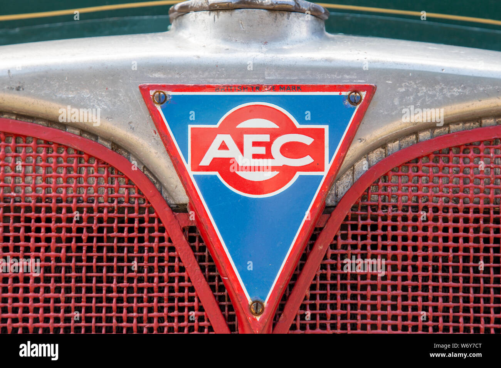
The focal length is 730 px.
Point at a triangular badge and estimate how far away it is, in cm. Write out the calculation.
Pixel: (256, 174)
Opposite edges: (254, 330), (258, 86)
Size in pixels = √((258 − 254)² + (330 − 86)²) = 244 px
Real size ≈ 16.5 cm
Depth = focal length × real size ÷ size in pixels = 730 × 16.5 ÷ 244 = 49.4 cm
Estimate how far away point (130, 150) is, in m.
0.50
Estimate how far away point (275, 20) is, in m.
0.52
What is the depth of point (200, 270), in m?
0.50
